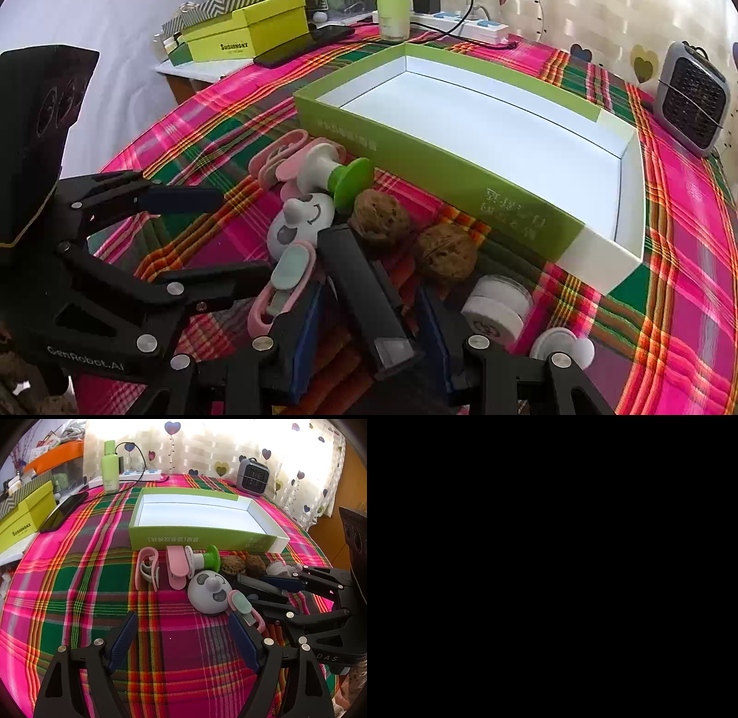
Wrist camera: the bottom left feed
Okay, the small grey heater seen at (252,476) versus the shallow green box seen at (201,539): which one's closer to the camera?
shallow green box
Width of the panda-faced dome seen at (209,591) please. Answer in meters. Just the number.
0.037
